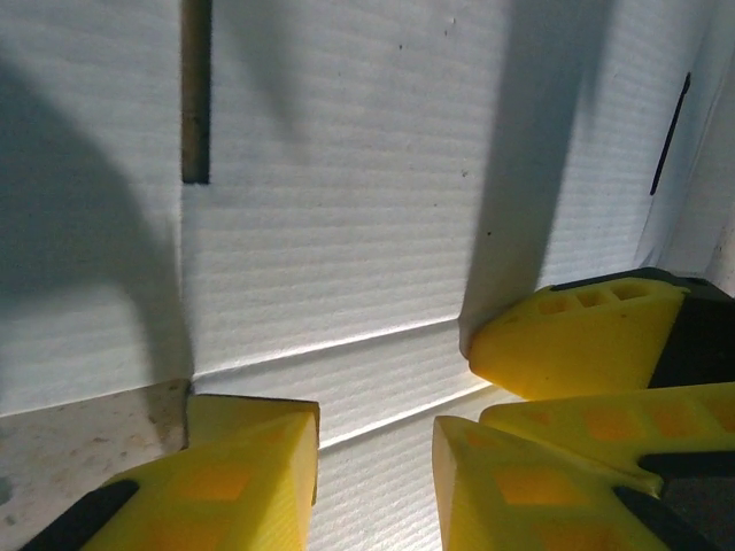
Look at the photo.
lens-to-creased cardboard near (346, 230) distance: 11 cm
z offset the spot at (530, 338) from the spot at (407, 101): 3 cm
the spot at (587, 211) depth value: 17 cm
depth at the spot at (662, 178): 20 cm
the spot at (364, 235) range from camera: 11 cm
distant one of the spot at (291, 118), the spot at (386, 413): The spot at (386, 413)
